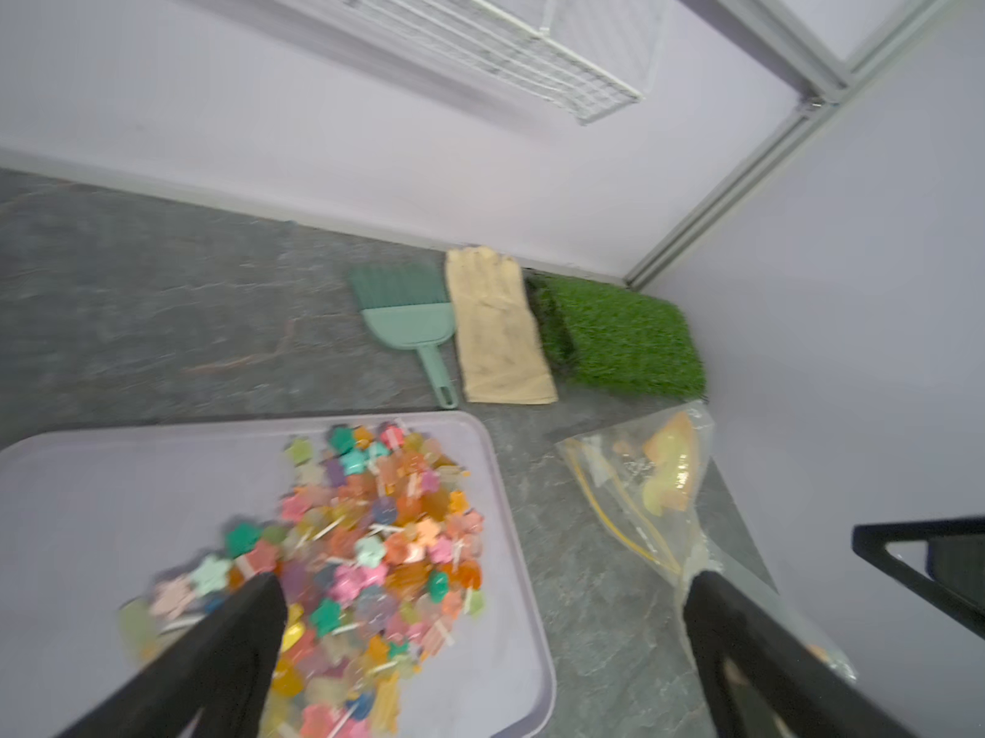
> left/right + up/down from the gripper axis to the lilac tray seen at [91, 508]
Left: 26.1 cm, then down: 12.2 cm.
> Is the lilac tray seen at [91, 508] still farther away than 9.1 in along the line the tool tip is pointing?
No.
